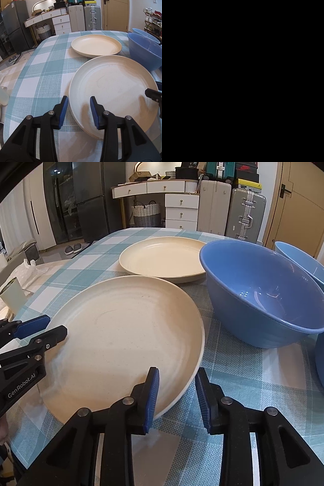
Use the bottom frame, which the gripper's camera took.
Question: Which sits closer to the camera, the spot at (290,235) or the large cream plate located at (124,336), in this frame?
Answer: The large cream plate located at (124,336)

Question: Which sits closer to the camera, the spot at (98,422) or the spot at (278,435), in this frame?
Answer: The spot at (278,435)

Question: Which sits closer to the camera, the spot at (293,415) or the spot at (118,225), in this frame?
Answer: The spot at (293,415)

